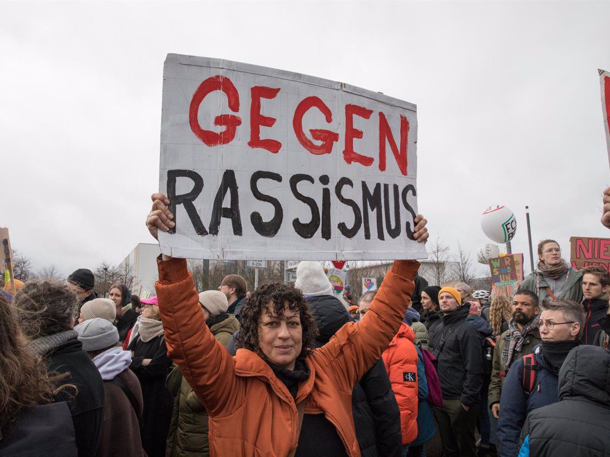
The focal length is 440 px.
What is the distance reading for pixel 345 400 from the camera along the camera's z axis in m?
2.33

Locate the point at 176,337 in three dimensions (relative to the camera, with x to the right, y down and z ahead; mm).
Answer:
(-579, 492, 2004)

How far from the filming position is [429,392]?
4405mm

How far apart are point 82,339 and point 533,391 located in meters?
3.21

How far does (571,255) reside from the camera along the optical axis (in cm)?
786

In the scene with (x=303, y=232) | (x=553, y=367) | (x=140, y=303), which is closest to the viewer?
(x=303, y=232)

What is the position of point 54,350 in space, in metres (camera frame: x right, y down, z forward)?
(-1.25, 0.61, 2.22)

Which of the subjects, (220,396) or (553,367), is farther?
(553,367)

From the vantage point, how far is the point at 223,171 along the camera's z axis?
230cm

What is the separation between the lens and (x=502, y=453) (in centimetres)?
330

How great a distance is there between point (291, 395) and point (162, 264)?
878 millimetres

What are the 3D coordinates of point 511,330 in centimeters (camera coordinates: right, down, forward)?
(219, 108, 466)

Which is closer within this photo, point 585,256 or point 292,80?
point 292,80

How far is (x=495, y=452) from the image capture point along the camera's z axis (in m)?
5.77

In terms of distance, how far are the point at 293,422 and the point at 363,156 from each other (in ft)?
5.06

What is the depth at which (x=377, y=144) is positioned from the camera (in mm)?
2745

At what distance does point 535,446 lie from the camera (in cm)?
228

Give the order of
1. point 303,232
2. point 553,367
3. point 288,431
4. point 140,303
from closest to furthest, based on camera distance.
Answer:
point 288,431, point 303,232, point 553,367, point 140,303

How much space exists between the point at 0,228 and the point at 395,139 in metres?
5.51

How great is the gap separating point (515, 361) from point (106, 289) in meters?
27.4

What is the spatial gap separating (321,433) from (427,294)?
15.0 feet

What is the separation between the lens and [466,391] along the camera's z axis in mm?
4961

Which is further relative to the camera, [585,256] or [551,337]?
[585,256]
